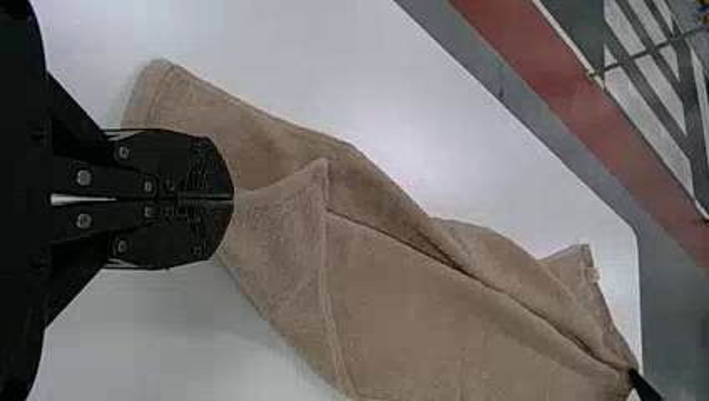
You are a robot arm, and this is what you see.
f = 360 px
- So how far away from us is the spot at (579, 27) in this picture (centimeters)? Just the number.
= 323.1
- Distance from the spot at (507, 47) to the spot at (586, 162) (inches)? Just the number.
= 43.2
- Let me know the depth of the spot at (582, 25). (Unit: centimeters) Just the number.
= 327.4
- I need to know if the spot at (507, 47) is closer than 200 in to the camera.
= yes
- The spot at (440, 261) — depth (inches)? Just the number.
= 16.8
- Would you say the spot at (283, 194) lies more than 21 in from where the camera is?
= no
